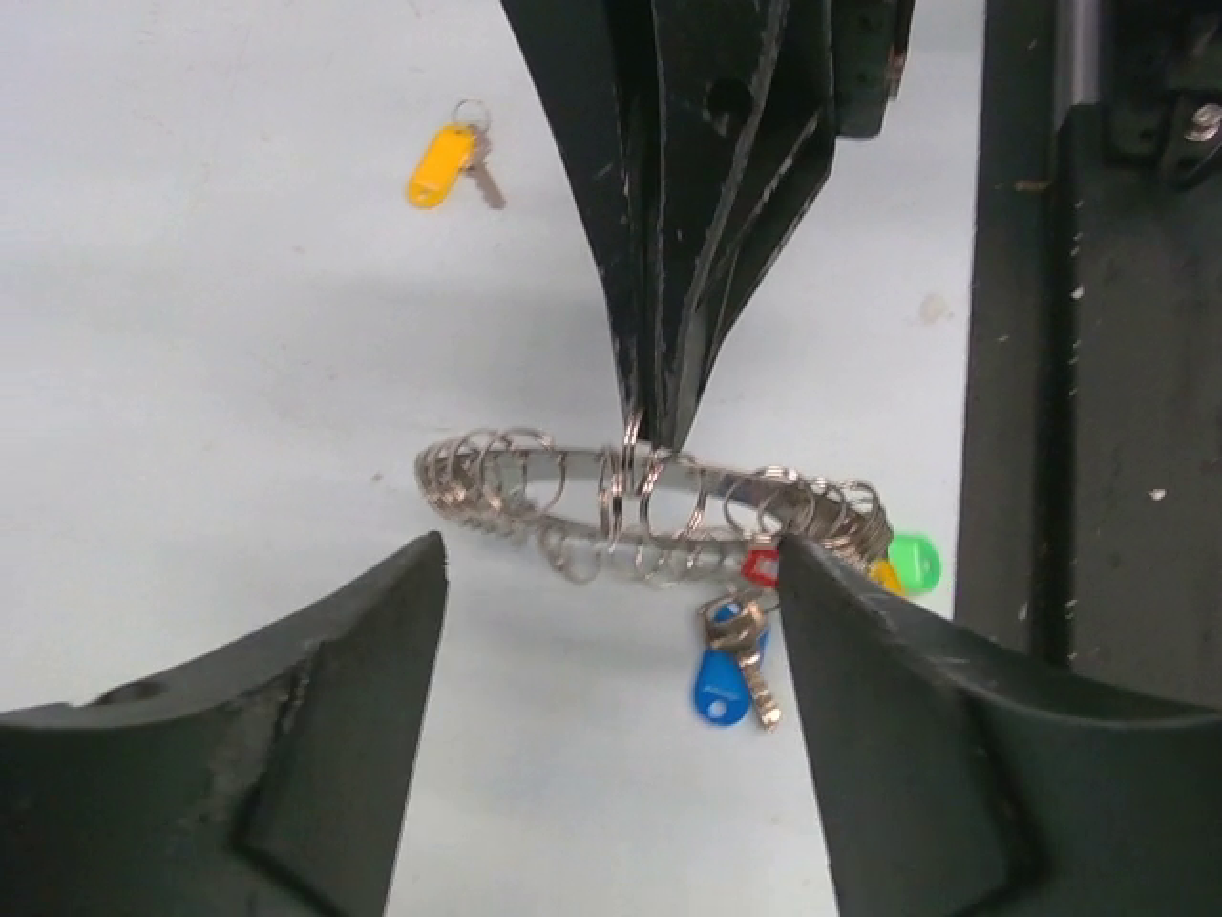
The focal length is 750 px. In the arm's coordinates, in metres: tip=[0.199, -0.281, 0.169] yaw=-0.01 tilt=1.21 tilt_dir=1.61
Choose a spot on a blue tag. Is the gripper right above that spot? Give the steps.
Blue tag: pixel (722, 698)
Going straight down, the gripper lands at: (667, 635)
Gap right in the image ≈ 0.020 m
Gap up in the image ≈ -0.025 m
Image right, in the arm's axes = (cos(yaw), sin(yaw)) = (cos(-0.01), sin(-0.01)) = (1.000, -0.010)
Image up, in the arm's axes = (-sin(yaw), cos(yaw)) = (0.010, 1.000)
Move = gap right × image right + gap up × image up = 0.020 × (1.000, -0.010) + (-0.025) × (0.010, 1.000) = (0.020, -0.025) m
Goal = tip + move = (0.199, -0.281) + (0.020, -0.025) = (0.219, -0.306) m
Distance to move = √(0.020² + (-0.025)²) = 0.032 m
Lined up (within 0.02 m)? 0.032 ≥ 0.02, so no
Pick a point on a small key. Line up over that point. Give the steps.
Small key: pixel (736, 635)
Going straight down, the gripper lands at: (667, 635)
Gap right in the image ≈ 0.027 m
Gap up in the image ≈ -0.001 m
Image right, in the arm's axes = (cos(yaw), sin(yaw)) = (cos(-0.01), sin(-0.01)) = (1.000, -0.010)
Image up, in the arm's axes = (-sin(yaw), cos(yaw)) = (0.010, 1.000)
Move = gap right × image right + gap up × image up = 0.027 × (1.000, -0.010) + (-0.001) × (0.010, 1.000) = (0.027, -0.001) m
Goal = tip + move = (0.199, -0.281) + (0.027, -0.001) = (0.226, -0.282) m
Distance to move = √(0.027² + (-0.001)²) = 0.027 m
Lined up already (within 0.02 m)? 0.027 ≥ 0.02, so no
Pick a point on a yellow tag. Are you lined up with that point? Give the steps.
Yellow tag: pixel (451, 151)
Going straight down, the gripper lands at: (667, 635)
Gap right in the image ≈ -0.102 m
Gap up in the image ≈ 0.241 m
Image right, in the arm's axes = (cos(yaw), sin(yaw)) = (cos(-0.01), sin(-0.01)) = (1.000, -0.010)
Image up, in the arm's axes = (-sin(yaw), cos(yaw)) = (0.010, 1.000)
Move = gap right × image right + gap up × image up = -0.102 × (1.000, -0.010) + 0.241 × (0.010, 1.000) = (-0.100, 0.242) m
Goal = tip + move = (0.199, -0.281) + (-0.100, 0.242) = (0.099, -0.039) m
Distance to move = √((-0.100)² + 0.242²) = 0.262 m
Lined up (within 0.02 m)? 0.262 ≥ 0.02, so no
